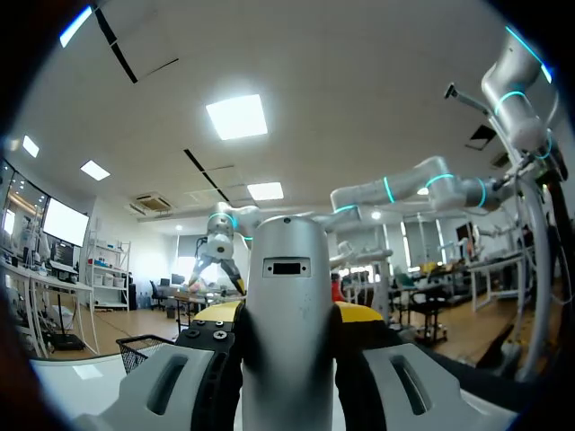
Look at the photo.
**Distance, pixel (137, 229) to pixel (195, 104), in centimeters? Round it. Write numbers in words.**
four hundred thirty-four centimetres

**Could you check if pixel (278, 64) is closer to the camera than 50 centimetres?**
no

**Is pixel (384, 268) or pixel (159, 236) the nearer one?**
pixel (384, 268)

**Any idea how far pixel (278, 64) is from pixel (159, 236), in centimeters? Round it. Write numbers in words.**
five hundred seventy centimetres

**how far is pixel (384, 268) from pixel (162, 194) in real life
(in centimeters) Round it. Write numbers in words.**
four hundred ten centimetres

**Which sits further from the lens, pixel (195, 104) or pixel (183, 314)?**
pixel (183, 314)

**When you look at this photo, can you tell me which of the two, pixel (162, 194) or pixel (137, 229), is positioned farther away from the camera that took it?**
pixel (137, 229)

